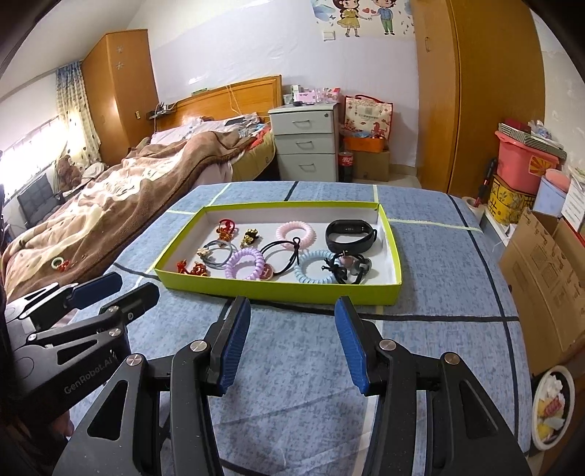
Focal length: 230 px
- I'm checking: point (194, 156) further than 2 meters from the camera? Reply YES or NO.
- NO.
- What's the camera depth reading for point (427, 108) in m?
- Approx. 1.03 meters.
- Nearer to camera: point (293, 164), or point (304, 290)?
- Point (304, 290).
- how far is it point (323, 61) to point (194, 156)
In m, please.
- Approx. 1.29 meters.
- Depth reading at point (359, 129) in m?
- Approx. 1.39 meters.
